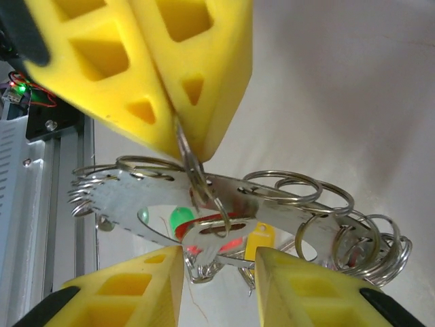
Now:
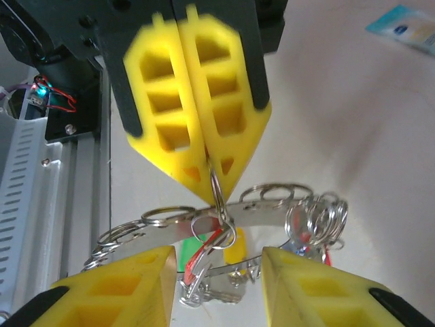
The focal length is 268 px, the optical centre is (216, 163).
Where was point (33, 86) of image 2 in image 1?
[11, 83]
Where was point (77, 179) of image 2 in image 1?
[61, 177]
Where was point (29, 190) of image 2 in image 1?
[11, 193]
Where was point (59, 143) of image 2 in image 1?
[41, 141]
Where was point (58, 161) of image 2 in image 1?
[41, 160]
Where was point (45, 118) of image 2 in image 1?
[26, 116]
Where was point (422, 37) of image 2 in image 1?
out of view
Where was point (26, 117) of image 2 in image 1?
[8, 117]
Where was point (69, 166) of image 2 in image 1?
[52, 164]
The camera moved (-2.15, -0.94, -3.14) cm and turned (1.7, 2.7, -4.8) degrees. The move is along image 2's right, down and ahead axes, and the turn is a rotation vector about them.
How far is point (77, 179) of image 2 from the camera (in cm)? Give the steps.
In image 1: (61, 177)
Lens distortion: small
Corrected for the turn = (61, 177) rotated by (-1.7, -2.7, 4.8) degrees = (42, 172)
Parallax in x = 42 - 77 = -35 px
Pixels from centre = 42 - 216 = -174 px
Depth = (focal length * move right - pixels from centre * move ahead) / parallax = (268 * (-2.15) - (-174) * (-3.14)) / (-35) = (-576.2 - 546.36) / (-35) = -1122.56 / (-35) = 32.1 cm
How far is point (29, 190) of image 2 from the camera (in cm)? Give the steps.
In image 1: (11, 193)
Lens distortion: small
Corrected for the turn = (11, 193) rotated by (-1.7, -2.7, 4.8) degrees = (-13, 184)
Parallax in x = -13 - 29 = -42 px
Pixels from centre = -13 - 216 = -229 px
Depth = (focal length * move right - pixels from centre * move ahead) / parallax = (268 * (-2.15) - (-229) * (-3.14)) / (-42) = (-576.2 - 719.06) / (-42) = -1295.26 / (-42) = 30.8 cm
